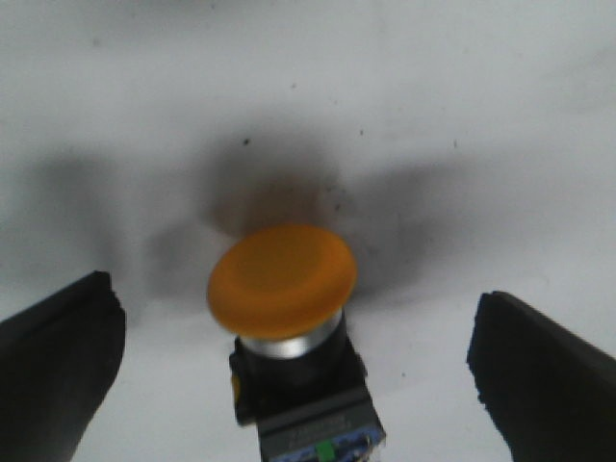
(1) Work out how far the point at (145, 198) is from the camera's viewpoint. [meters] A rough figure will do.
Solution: 0.12 meters.
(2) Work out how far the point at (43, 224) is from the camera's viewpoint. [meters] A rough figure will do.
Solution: 0.12 meters.
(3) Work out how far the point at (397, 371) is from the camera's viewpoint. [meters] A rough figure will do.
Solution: 0.17 meters.
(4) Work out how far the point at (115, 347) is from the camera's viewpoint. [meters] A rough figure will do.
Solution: 0.09 meters.
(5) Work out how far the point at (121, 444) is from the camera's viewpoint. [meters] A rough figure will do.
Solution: 0.15 meters.
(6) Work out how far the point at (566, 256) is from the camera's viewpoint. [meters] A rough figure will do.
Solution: 0.17 meters.
